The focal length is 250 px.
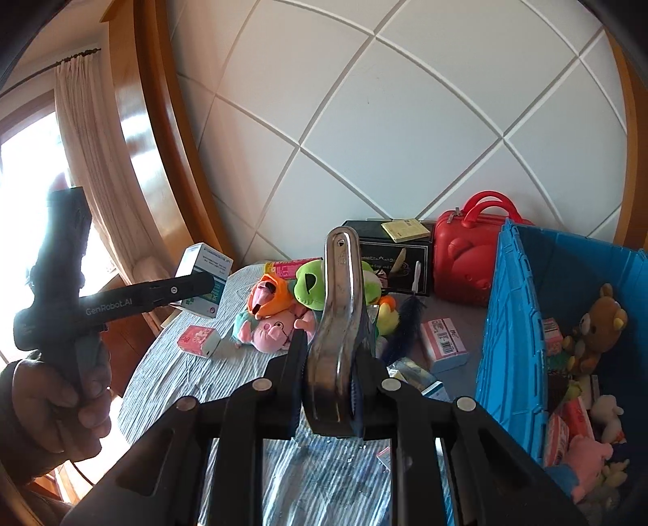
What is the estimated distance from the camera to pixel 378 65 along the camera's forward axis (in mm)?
468

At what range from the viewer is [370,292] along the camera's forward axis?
1.758 feet

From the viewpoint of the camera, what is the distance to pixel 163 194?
88.8 centimetres

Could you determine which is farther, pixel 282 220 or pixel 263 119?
pixel 282 220

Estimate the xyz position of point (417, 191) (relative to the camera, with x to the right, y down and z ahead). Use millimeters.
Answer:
(268, -234, 650)

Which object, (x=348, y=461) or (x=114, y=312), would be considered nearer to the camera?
(x=114, y=312)

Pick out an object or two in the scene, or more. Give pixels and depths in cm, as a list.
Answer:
- blue crate (510, 344): 21.9 cm
- metal clamp (340, 315): 11.5 cm

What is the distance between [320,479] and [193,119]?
1.228 m

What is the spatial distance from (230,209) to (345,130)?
23.95 inches

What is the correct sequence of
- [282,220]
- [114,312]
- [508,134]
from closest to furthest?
[114,312] < [508,134] < [282,220]

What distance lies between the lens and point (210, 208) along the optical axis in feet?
3.041

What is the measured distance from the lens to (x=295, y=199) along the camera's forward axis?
0.842m

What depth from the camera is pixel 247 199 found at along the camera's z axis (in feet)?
3.043

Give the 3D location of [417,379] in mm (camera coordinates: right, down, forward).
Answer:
(179, 201, 424)

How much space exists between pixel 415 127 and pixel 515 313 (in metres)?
0.533

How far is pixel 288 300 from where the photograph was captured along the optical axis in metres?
0.640

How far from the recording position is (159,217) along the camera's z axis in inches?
39.51

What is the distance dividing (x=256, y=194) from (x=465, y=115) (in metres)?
0.757
